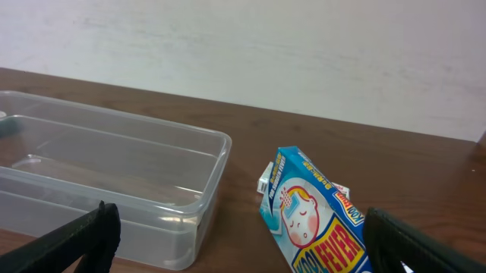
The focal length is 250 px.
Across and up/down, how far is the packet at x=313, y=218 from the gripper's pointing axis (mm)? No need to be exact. 66 mm to the right, then 92 mm down
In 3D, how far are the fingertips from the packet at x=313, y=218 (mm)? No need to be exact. 152 mm
